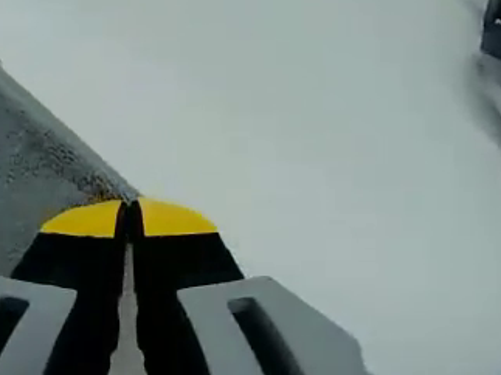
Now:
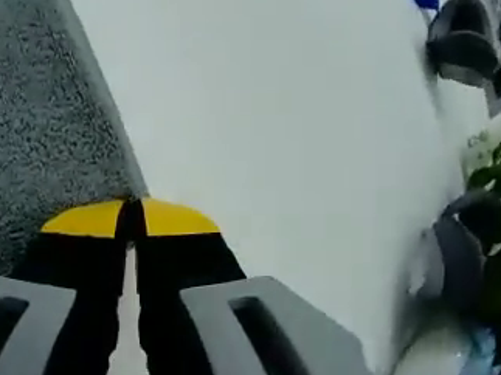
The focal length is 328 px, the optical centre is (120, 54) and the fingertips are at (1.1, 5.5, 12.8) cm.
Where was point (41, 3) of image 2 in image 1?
out of view
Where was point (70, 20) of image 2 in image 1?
[20, 97]
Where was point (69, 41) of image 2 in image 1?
[26, 114]
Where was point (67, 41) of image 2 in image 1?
[25, 115]
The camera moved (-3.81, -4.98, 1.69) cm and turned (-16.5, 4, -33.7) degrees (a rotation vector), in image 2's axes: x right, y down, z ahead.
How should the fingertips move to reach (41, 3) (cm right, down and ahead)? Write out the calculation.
Match in image 1: out of view, so can't triangulate
Depth by eye: about 13.4 cm
Right of the camera = (x - centre x) * depth / focal length = (41 - 120) * 13.4 / 328 = -3.2 cm
Down from the camera = (y - centre y) * depth / focal length = (3 - 54) * 13.4 / 328 = -2.1 cm
From the fingertips = (right, down, depth) - fingertips = (-3.2, -2.1, 13.4) - (1.1, 5.5, 12.8) = (-4.3, -7.6, 0.6) cm
Would closing now pinch that exact spot? no
